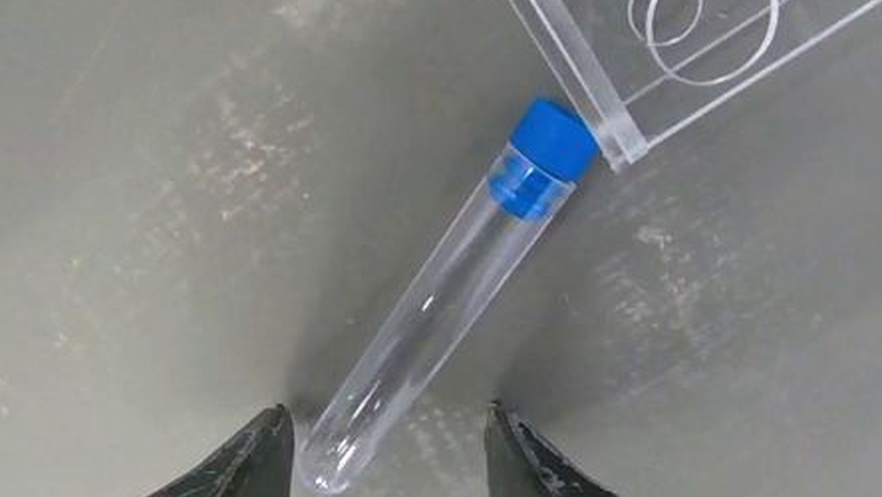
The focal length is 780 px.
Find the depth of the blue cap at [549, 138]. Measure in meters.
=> 0.121 metres
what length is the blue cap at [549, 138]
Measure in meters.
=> 0.013 metres
